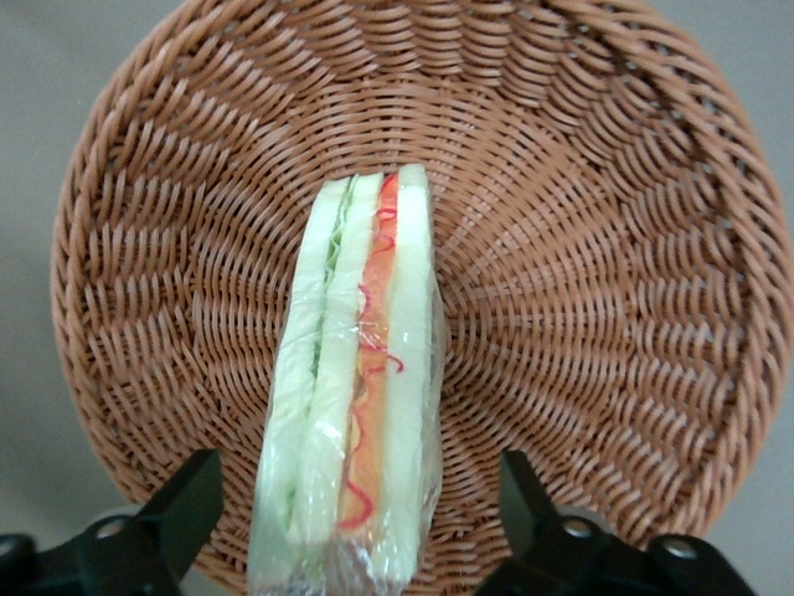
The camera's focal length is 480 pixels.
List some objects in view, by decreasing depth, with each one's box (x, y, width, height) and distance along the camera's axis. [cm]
brown wicker basket: [52, 0, 741, 594], 21.4 cm
wrapped sandwich: [248, 165, 196, 431], 13.5 cm

